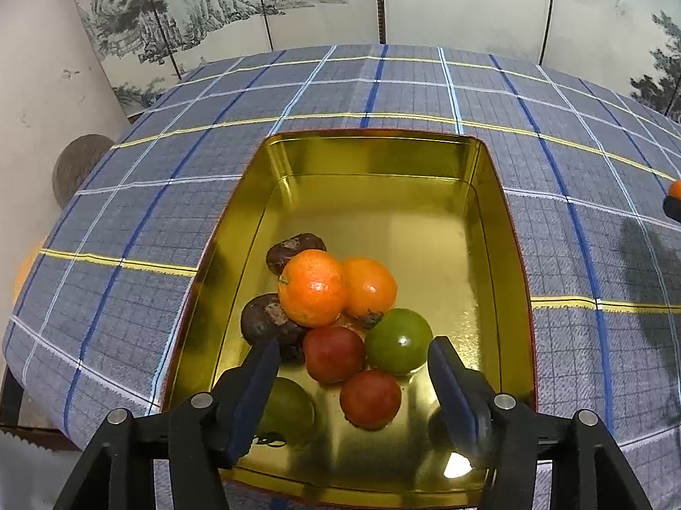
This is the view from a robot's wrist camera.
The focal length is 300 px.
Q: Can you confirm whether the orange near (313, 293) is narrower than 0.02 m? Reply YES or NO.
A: NO.
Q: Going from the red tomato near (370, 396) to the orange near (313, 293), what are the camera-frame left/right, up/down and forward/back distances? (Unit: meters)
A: left 0.028, up 0.049, forward 0.009
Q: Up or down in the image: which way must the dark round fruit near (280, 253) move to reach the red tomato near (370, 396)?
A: down
